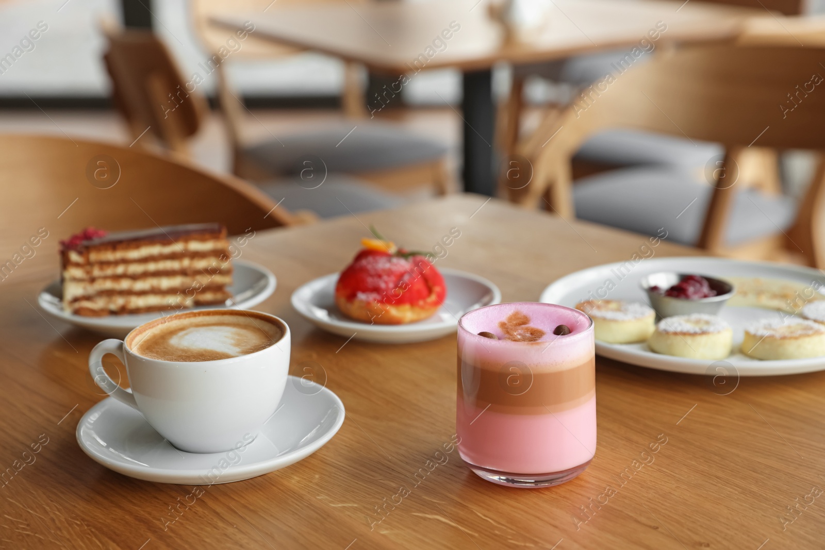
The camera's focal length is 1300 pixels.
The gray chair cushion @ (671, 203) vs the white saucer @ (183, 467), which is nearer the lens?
The white saucer
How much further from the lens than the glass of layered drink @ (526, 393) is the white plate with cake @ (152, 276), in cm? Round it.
About 29 cm
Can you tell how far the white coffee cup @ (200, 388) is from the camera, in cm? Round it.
About 73 cm
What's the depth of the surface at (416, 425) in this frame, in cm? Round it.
About 81 cm
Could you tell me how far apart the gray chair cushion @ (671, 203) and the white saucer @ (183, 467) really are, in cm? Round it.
About 149 cm
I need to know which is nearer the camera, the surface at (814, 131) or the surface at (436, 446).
The surface at (436, 446)
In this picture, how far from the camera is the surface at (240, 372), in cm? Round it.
About 73 cm
